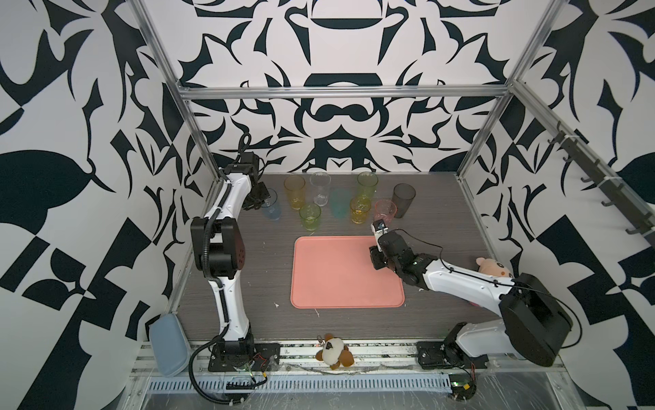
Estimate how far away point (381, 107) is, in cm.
103.1
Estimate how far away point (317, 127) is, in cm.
109.8
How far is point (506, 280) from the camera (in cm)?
48.8
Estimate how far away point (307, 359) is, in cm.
75.7
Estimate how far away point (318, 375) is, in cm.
72.6
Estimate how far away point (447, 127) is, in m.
1.10
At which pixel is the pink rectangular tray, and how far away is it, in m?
(341, 274), 0.913 m
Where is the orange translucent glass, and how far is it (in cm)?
(295, 183), 101.6 cm
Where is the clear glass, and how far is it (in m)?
(320, 181), 1.038 m
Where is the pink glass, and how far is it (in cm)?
(384, 209), 104.7 cm
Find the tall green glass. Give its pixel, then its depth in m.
(367, 180), 1.046 m
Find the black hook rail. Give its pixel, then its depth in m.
(623, 201), 0.566 m
